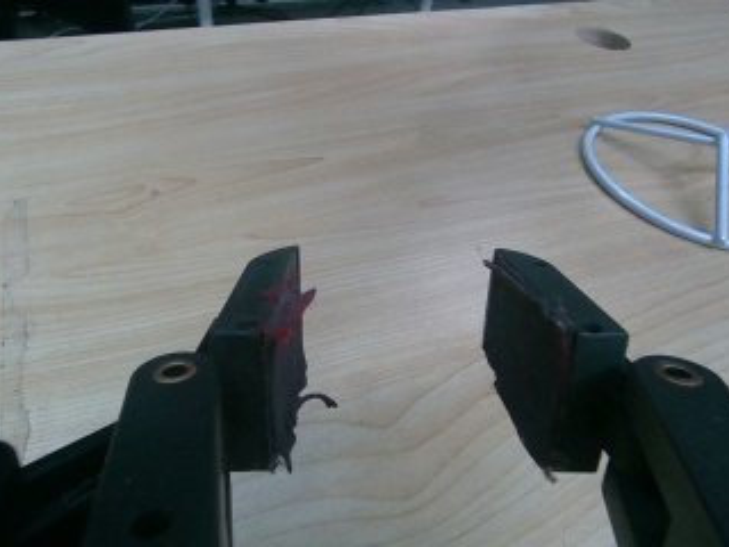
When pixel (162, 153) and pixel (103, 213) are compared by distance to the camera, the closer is pixel (103, 213).
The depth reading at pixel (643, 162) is 0.316 meters.
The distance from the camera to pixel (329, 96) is 0.334 meters.
